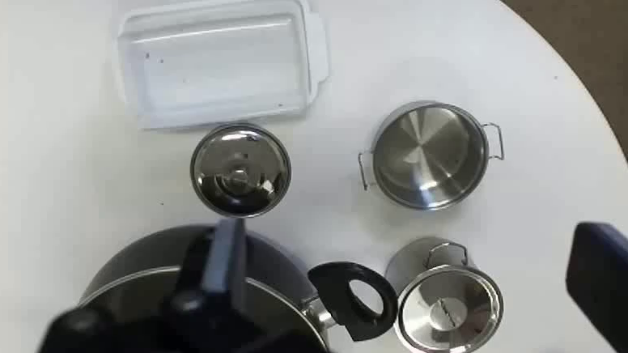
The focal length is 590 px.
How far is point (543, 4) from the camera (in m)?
1.231
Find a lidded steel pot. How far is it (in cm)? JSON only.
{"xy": [450, 311], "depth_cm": 54.1}
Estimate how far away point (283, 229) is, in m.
0.580
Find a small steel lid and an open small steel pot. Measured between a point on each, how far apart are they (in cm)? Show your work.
Small steel lid: at (240, 171), depth ≈ 55.0 cm
Open small steel pot: at (430, 156), depth ≈ 53.8 cm
Offset across the image ≈ 17.3 cm
Depth offset = 55.0 - 53.8 = 1.2 cm
Total distance = √(offset across the image² + depth offset²) = √(17.3² + 1.2²) = 17.3 cm
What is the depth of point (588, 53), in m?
1.271
